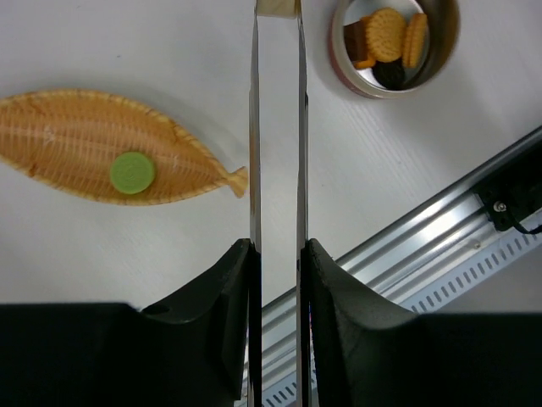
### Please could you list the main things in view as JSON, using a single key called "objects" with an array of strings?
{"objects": ["woven dish", "green disc", "round container", "orange and dark pieces in the container", "beige object at the gripper tips", "black gripper", "metal rail", "white tabletop"]}

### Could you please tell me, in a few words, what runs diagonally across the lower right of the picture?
A silver metal rail

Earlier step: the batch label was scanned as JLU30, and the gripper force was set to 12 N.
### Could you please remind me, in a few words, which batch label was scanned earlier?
Batch label JLU30

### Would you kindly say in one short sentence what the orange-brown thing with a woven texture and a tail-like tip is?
It is a shallow basket-style dish shaped like a leaf or fish.

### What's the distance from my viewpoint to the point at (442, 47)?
around 317 millimetres

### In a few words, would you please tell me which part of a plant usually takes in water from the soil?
The roots

